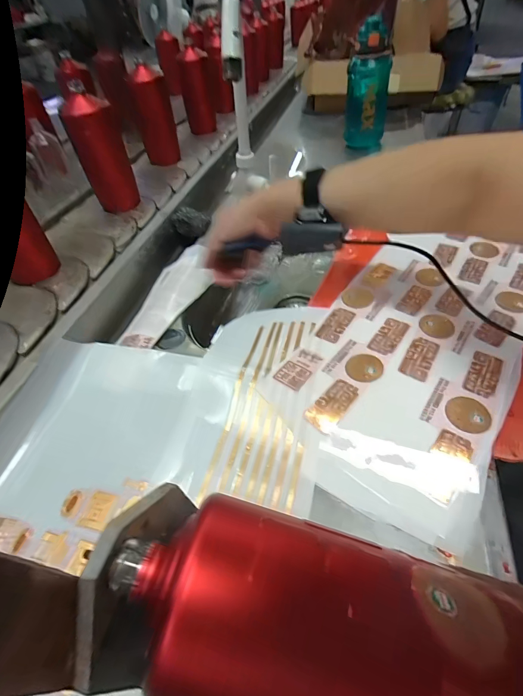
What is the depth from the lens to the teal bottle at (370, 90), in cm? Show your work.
Edges: (376, 13), (360, 152)
Physical size parallel to the image plane ≈ 32.5 cm
Apparent size = √((376 - 360)² + (152 - 13)²) = 140 px
Focal length ≈ 330 px
Distance = focal length × physical size / apparent size = 330 × 32.5 / 140 = 76.6 cm
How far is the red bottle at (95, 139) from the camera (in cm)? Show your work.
Edges: (73, 80), (126, 213)
Physical size parallel to the image plane ≈ 25.4 cm
Apparent size = √((126 - 73)² + (213 - 80)²) = 143 px
Distance = focal length × physical size / apparent size = 330 × 25.4 / 143 = 58.6 cm
